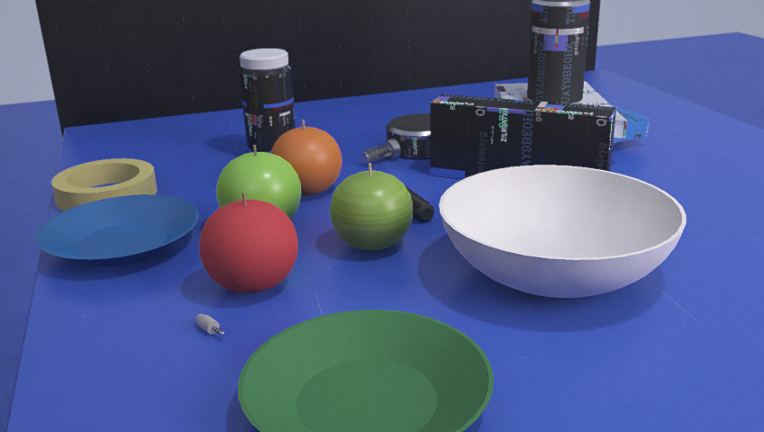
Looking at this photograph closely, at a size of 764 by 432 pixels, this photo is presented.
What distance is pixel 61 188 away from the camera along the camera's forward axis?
0.816 metres

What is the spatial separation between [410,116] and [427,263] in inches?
13.33

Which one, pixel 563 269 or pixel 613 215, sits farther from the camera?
pixel 613 215

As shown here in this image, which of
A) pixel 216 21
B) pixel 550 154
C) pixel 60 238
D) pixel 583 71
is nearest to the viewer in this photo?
pixel 60 238

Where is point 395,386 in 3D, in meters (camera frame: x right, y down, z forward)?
(0.009, 0.113, 0.518)

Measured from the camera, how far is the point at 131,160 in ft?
2.926

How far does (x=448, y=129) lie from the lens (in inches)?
33.73

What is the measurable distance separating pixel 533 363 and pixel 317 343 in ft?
0.498

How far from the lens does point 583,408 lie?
49.8 cm

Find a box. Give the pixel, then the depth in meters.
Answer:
(516, 135), 0.830 meters

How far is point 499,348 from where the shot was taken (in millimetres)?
563

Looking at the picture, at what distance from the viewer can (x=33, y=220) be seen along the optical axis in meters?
3.148

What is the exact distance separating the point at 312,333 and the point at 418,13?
812mm

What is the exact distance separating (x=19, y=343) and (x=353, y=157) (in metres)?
1.758

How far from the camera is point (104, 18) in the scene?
1.111 metres

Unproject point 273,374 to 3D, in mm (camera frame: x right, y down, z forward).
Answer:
(-72, 105, 517)

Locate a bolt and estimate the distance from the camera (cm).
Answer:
[382, 152], 92.3 cm

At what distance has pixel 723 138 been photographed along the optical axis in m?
0.982

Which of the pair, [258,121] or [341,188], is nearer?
[341,188]
